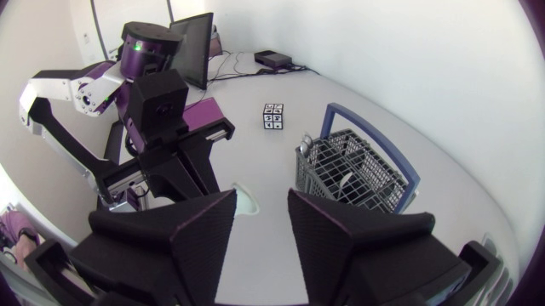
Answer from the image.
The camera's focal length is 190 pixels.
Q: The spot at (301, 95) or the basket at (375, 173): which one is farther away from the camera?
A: The spot at (301, 95).
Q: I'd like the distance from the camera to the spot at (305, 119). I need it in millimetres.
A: Approx. 654 millimetres.
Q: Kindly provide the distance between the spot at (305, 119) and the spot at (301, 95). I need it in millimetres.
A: Approx. 172 millimetres.
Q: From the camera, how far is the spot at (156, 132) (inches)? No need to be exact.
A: Approx. 6 inches.
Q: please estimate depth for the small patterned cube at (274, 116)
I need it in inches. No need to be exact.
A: Approx. 23 inches.
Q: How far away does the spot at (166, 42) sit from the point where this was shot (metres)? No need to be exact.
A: Approx. 0.16 metres.
